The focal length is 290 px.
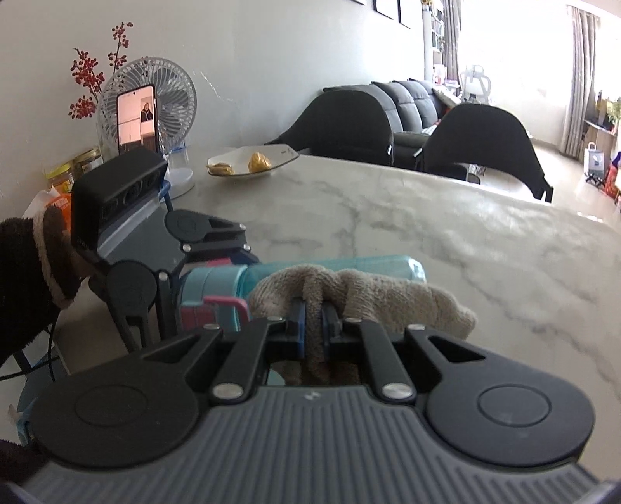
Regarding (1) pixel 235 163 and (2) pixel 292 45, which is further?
(2) pixel 292 45

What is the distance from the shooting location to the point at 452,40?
3051 millimetres

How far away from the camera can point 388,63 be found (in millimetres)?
2020

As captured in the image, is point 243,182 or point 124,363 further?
point 243,182

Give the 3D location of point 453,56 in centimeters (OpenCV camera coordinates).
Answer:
(203.6, -267.7, 318.1)

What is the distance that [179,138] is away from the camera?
43.2 cm

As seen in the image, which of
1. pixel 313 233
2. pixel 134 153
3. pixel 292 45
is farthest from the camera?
pixel 292 45

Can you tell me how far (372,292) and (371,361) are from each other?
0.185 feet

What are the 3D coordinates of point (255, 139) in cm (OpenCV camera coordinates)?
(-22.9, -40.2, 108.4)

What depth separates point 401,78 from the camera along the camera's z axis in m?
2.361

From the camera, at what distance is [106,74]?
436 millimetres

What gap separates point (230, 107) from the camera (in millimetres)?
923

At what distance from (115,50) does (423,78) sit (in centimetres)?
360.6

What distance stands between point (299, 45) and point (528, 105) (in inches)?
153.36

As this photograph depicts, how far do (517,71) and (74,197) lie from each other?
4.778 metres

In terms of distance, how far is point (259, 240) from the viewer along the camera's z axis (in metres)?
0.334

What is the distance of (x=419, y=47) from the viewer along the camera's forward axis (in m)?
2.679

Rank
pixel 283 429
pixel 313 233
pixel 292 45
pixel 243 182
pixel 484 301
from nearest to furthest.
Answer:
pixel 283 429, pixel 484 301, pixel 313 233, pixel 243 182, pixel 292 45

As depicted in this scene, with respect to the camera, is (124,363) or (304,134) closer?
(124,363)

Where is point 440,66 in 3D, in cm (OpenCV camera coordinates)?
(180.1, -246.1, 322.0)

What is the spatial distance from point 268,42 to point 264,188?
0.867 metres

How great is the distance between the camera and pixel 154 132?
336mm

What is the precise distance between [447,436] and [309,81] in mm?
1469
